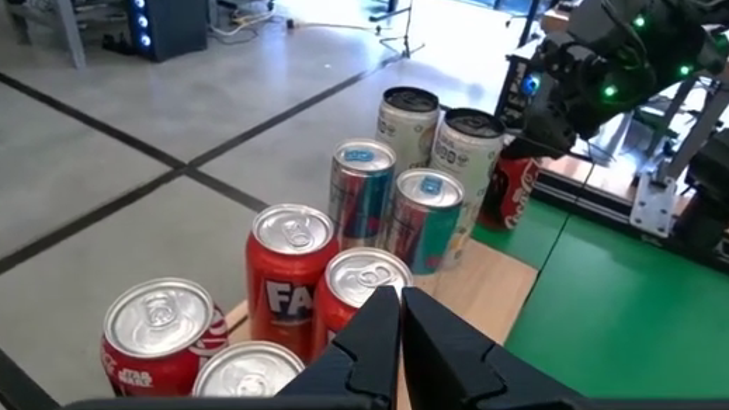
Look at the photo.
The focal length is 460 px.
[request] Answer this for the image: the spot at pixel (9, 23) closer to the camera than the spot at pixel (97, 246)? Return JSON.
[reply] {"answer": false}
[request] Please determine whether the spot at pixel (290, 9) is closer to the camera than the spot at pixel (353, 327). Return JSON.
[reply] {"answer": false}
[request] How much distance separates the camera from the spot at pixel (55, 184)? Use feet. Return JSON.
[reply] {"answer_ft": 5.8}
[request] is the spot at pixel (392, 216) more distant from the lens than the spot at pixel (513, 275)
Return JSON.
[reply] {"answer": false}
